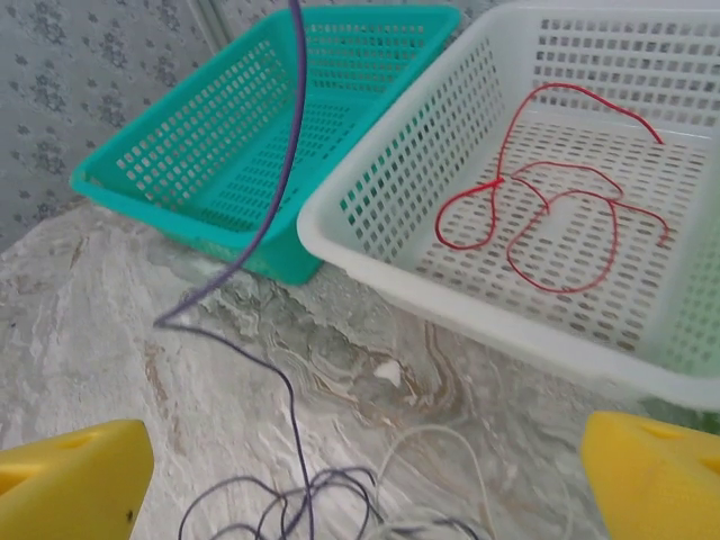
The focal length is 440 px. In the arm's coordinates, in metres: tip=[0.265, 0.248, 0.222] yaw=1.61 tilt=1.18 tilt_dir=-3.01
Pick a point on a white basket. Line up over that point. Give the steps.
White basket: pixel (636, 336)
Spot straight below the gripper: below the picture
Gap right in the picture ≈ 0.143 m
Gap up in the picture ≈ 0.125 m
Picture right, in the arm's axes = (cos(yaw), sin(yaw)) = (cos(1.61), sin(1.61)) = (-0.039, 0.999)
Picture up, in the arm's axes = (-sin(yaw), cos(yaw)) = (-0.999, -0.039)
Move = gap right · picture right + gap up · picture up = 0.143 · (-0.039, 0.999) + 0.125 · (-0.999, -0.039) = (-0.130, 0.138) m
Goal = tip + move = (0.265, 0.248) + (-0.130, 0.138) = (0.135, 0.386) m
Length of the move = √((-0.130)² + 0.138²) = 0.190 m
Lined up to begin with (within 0.02 m)? 0.190 ≥ 0.02, so no
